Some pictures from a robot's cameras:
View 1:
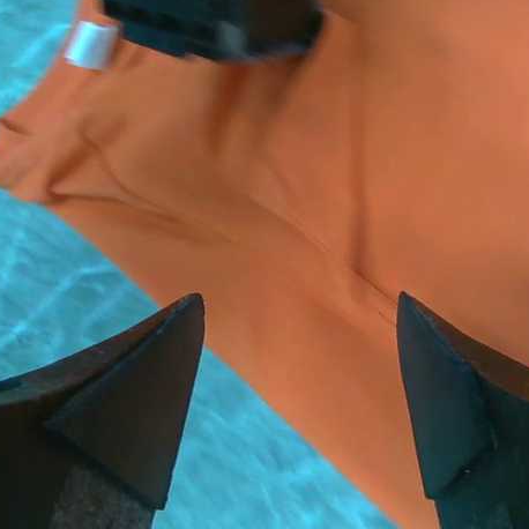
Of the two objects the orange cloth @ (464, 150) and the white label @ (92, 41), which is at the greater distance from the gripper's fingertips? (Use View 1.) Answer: the white label
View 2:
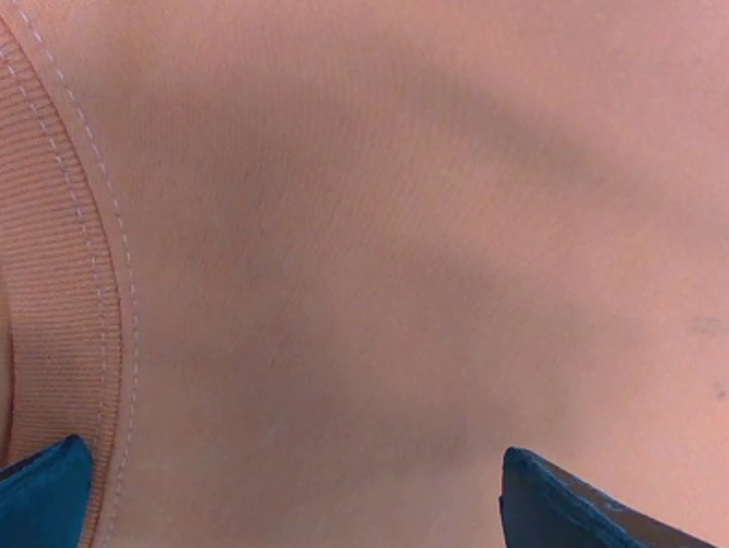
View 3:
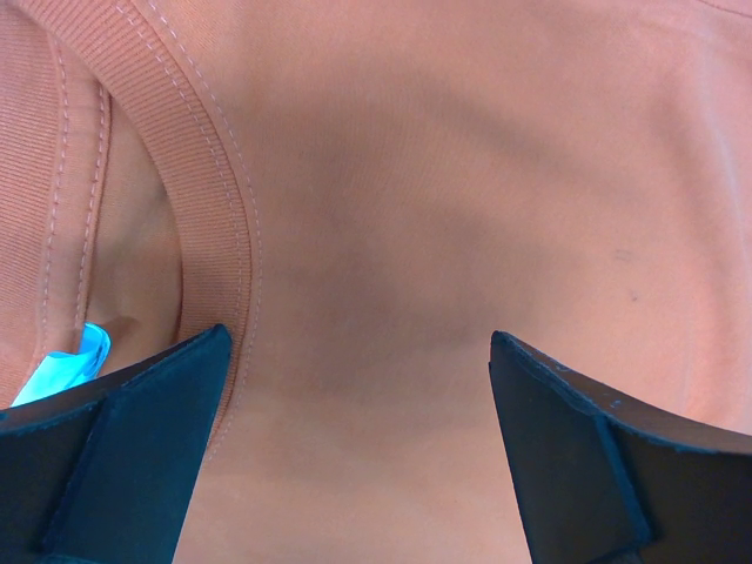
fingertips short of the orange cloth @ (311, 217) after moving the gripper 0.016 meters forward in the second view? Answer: yep
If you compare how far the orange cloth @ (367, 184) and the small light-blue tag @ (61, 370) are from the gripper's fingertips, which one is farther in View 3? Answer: the small light-blue tag
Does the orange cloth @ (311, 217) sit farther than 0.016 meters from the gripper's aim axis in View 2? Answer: yep
